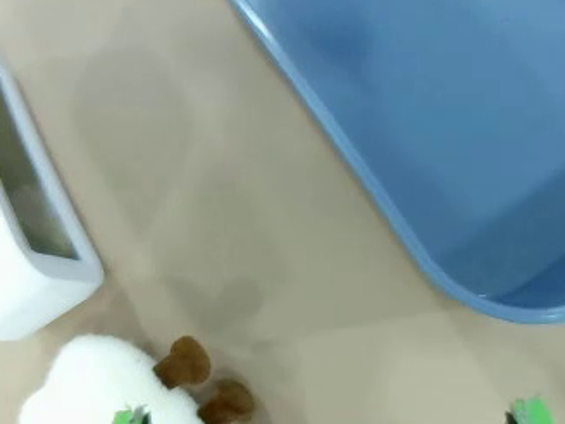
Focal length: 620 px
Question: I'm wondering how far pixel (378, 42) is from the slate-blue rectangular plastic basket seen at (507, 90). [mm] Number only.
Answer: 60

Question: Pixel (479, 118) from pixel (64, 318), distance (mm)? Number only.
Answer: 202

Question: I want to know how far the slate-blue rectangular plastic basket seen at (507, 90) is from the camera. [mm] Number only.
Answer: 252

